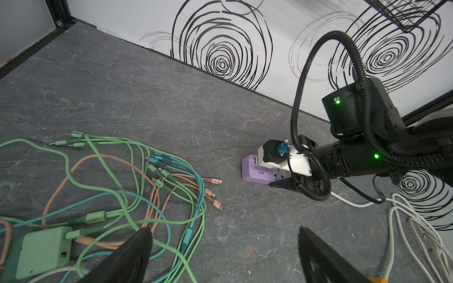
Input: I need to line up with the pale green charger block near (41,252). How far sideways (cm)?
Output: 20.1cm left
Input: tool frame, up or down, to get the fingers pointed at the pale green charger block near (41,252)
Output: down
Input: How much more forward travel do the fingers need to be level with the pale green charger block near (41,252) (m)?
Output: 0.046m
